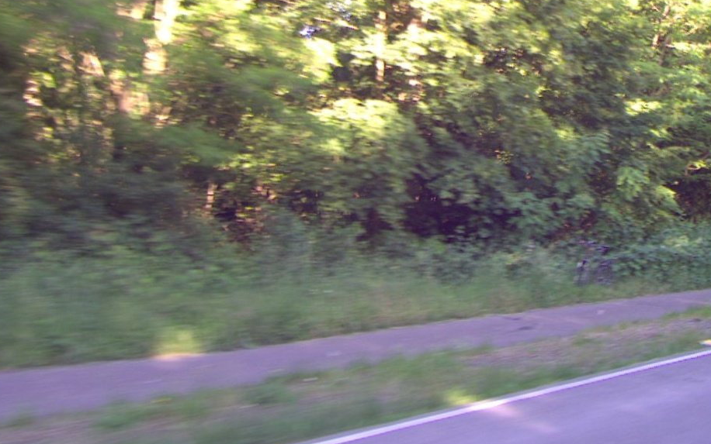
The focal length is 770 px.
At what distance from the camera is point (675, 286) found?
16828 millimetres

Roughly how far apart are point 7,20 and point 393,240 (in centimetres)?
743

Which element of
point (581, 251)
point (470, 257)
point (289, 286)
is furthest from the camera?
point (581, 251)

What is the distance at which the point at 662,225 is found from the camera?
743 inches

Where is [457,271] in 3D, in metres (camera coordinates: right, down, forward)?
(1.87, 0.88, 14.13)

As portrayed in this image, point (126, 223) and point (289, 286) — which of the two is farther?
point (126, 223)

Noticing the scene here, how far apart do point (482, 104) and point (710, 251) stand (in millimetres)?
6799

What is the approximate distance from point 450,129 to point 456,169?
1.03 metres

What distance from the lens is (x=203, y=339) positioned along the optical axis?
916 cm

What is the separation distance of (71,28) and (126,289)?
3.22m

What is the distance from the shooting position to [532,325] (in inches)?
445

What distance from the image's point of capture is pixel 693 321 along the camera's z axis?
38.2ft

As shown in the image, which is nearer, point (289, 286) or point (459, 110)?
point (289, 286)

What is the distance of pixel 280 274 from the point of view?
431 inches

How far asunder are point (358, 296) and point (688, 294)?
7.66 m

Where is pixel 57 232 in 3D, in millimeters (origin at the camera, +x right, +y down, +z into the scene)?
(-4077, 133, 10537)

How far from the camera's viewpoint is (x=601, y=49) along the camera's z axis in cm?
1755

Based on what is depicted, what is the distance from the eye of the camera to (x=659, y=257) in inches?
667

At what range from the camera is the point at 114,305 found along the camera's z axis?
918 centimetres

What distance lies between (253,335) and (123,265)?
2062mm

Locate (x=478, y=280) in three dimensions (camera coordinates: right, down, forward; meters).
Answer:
(2.12, 0.98, 13.34)

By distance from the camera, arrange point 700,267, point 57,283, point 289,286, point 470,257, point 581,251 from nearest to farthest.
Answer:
1. point 57,283
2. point 289,286
3. point 470,257
4. point 581,251
5. point 700,267
